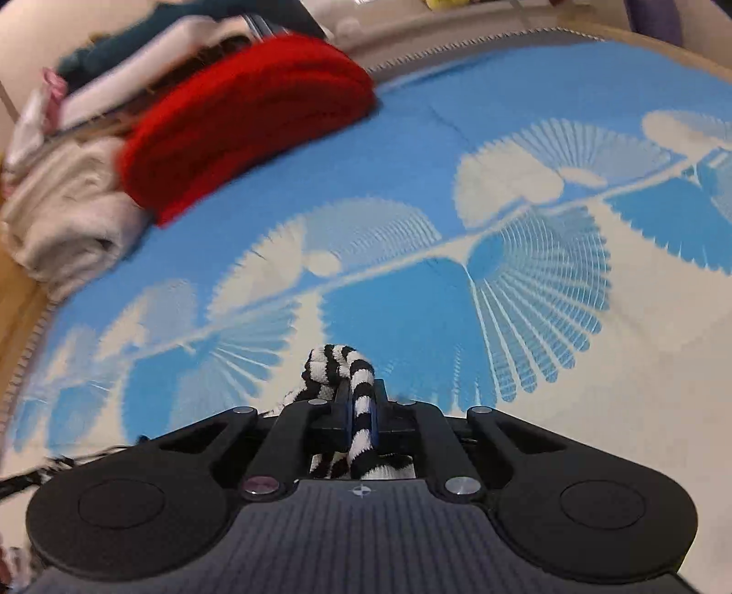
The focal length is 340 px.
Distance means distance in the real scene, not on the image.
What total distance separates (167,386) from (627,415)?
0.407m

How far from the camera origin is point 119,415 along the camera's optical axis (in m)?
0.325

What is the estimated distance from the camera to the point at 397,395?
0.220 meters

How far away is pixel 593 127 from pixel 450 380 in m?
0.390

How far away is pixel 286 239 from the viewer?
0.405 m

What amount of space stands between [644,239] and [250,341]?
36.7 centimetres

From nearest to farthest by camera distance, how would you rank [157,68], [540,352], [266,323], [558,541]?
1. [558,541]
2. [540,352]
3. [266,323]
4. [157,68]

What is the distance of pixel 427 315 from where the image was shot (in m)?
0.252

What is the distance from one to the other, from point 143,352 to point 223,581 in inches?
17.47

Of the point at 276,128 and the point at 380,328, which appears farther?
the point at 276,128

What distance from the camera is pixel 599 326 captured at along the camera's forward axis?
7.43 inches

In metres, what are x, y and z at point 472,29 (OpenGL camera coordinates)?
(0.333, 0.849, -0.749)

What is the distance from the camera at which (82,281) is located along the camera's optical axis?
26.96 inches

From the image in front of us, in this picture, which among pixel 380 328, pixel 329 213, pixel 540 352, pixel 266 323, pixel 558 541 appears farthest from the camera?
pixel 329 213

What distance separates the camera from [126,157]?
1.678 feet

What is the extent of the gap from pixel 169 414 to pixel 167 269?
309 millimetres

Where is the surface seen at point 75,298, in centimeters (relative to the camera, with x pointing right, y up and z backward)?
(-79.8, 2.2, -69.5)

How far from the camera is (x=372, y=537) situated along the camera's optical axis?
44mm

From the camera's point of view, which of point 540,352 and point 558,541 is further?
point 540,352

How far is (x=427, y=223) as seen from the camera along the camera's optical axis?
1.052ft

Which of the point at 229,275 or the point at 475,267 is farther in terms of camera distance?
the point at 229,275

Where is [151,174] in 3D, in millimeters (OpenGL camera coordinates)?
(-429, 266, -554)

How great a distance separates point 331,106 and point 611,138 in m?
0.458
